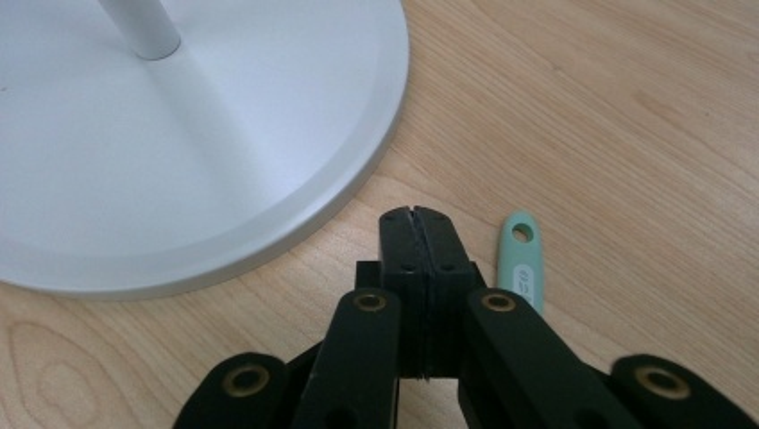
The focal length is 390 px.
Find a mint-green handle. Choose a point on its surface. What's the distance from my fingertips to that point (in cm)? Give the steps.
Where the fingertips would meet: pixel (409, 236), depth: about 11.2 cm
Mint-green handle: pixel (520, 252), depth: about 13.5 cm
Forward = object depth - fingertip depth = 13.5 - 11.2 = 2.3 cm
Right of the fingertips: about 4.0 cm
Down from the fingertips: about 0.7 cm
Total distance = sqrt(forward^2 + right^2 + down^2) = sqrt(2.3^2 + 4.0^2 + 0.7^2) = 4.7 cm
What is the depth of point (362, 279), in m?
0.09
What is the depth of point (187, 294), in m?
0.13
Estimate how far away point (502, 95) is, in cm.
16.8
